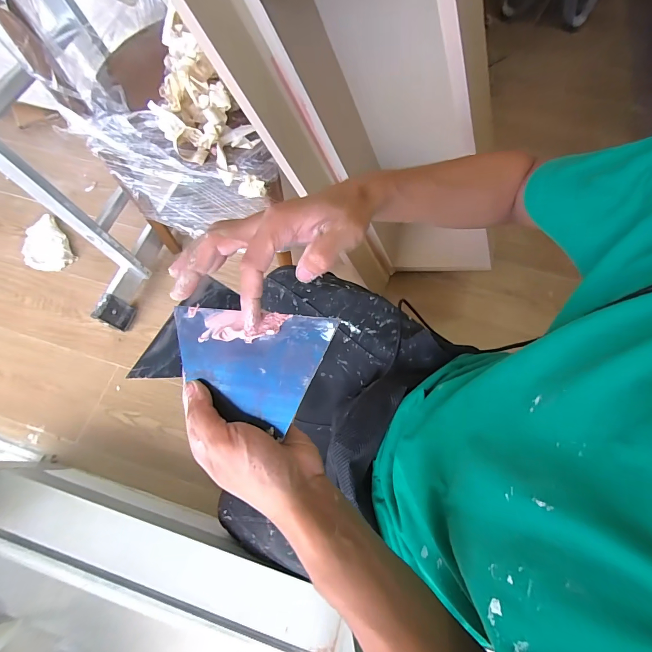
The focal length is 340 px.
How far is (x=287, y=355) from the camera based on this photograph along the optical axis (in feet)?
0.884

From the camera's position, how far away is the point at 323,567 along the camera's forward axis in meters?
0.237

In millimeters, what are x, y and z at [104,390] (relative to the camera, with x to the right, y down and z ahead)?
(-561, 164, 870)

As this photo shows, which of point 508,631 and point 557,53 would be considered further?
point 557,53

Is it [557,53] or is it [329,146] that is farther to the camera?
[557,53]

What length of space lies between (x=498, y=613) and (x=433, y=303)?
801 millimetres

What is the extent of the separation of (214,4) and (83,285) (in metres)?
0.818

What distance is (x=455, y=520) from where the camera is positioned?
1.077ft

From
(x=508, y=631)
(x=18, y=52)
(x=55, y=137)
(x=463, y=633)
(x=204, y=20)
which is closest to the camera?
(x=508, y=631)

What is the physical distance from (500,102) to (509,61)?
15.5 centimetres

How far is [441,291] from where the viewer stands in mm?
973

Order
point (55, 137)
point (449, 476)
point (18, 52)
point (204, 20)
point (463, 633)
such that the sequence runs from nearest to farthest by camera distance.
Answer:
point (463, 633)
point (449, 476)
point (204, 20)
point (18, 52)
point (55, 137)

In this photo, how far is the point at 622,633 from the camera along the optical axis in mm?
151

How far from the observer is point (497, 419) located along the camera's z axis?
1.040ft

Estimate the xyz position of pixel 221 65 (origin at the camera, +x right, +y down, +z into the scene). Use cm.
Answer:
(-14.0, -35.0, 46.0)

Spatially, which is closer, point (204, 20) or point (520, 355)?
point (520, 355)

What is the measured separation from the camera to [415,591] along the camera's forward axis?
278 mm

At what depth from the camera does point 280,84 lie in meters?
0.563

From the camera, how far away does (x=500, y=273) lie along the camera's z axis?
987 millimetres

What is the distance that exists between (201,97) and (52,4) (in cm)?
41.0

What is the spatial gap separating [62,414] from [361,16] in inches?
41.00

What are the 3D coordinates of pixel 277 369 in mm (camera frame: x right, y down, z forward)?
(-38, 34, 271)

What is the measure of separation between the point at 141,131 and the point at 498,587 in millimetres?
777
